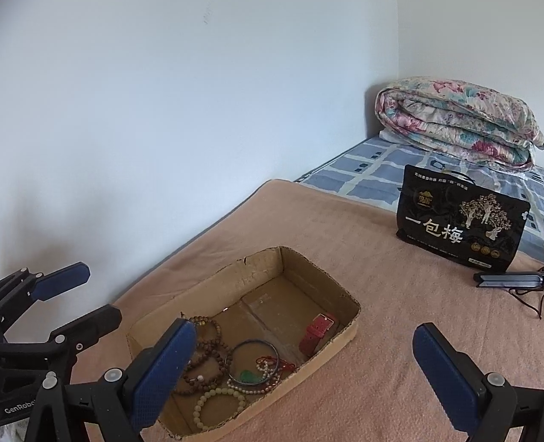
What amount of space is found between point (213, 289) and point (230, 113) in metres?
0.370

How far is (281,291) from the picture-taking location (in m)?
0.385

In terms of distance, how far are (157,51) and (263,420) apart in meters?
0.564

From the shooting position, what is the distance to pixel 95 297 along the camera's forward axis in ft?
1.294

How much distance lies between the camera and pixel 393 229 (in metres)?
0.489

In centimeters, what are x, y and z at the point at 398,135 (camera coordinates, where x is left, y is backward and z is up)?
(-52.5, -98.7, 37.7)

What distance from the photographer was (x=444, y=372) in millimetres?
67

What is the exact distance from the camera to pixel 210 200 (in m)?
0.562

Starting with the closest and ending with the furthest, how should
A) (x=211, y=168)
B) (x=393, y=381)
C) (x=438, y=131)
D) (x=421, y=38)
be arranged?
(x=393, y=381)
(x=211, y=168)
(x=438, y=131)
(x=421, y=38)

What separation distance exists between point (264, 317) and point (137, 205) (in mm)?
297

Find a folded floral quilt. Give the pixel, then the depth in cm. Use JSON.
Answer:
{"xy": [457, 122], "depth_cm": 79.7}

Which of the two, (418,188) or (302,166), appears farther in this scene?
(302,166)

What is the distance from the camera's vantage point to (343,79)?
81.5 centimetres

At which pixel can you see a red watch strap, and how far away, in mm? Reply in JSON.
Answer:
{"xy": [318, 329], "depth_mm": 260}

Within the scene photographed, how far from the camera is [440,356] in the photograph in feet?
0.235

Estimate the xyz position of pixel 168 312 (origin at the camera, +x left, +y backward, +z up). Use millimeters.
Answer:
(143, -318, -119)

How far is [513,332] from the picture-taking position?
24.0cm

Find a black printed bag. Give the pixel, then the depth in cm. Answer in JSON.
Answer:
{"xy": [463, 222], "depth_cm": 35.9}

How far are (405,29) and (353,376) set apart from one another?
1643 millimetres

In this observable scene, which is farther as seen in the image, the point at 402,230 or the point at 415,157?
the point at 415,157
